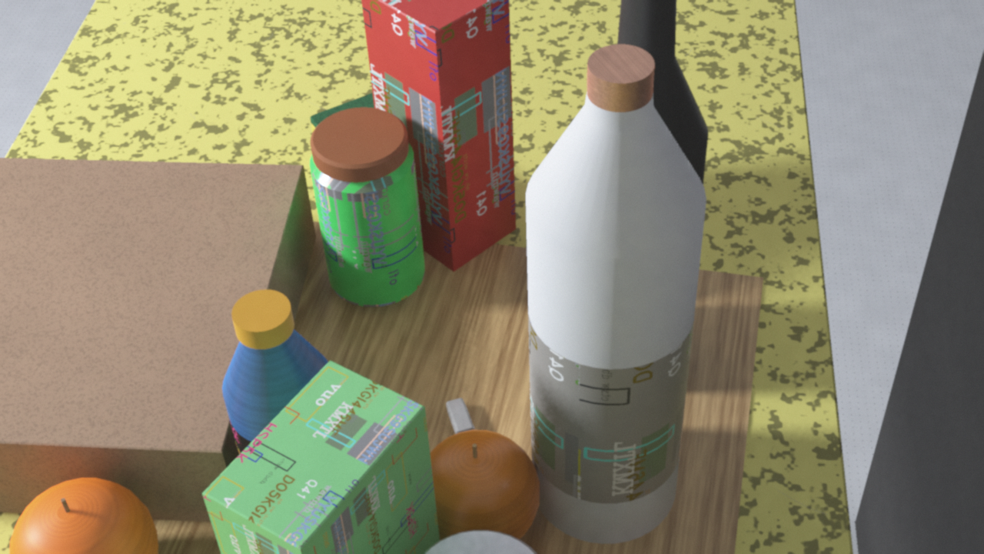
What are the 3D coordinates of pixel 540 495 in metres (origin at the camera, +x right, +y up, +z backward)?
(0.029, -0.130, -0.782)

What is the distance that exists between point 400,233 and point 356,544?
289mm

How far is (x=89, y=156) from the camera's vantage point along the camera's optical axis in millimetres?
1053

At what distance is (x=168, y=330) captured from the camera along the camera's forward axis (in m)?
0.813

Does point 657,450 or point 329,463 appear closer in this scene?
point 329,463

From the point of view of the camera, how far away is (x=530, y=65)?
3.677ft

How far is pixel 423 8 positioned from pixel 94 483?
13.56 inches

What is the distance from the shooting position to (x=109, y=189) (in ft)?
2.989

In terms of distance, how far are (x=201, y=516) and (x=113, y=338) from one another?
123mm

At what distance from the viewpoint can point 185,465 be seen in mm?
755

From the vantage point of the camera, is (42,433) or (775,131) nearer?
(42,433)

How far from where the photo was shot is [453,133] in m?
0.860

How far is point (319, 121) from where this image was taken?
3.331 ft

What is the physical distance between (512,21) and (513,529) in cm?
56.7

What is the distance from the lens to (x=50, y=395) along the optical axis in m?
0.778

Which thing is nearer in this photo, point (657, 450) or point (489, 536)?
point (489, 536)

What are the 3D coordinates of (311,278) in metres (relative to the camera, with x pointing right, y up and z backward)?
(-0.129, -0.001, -0.942)
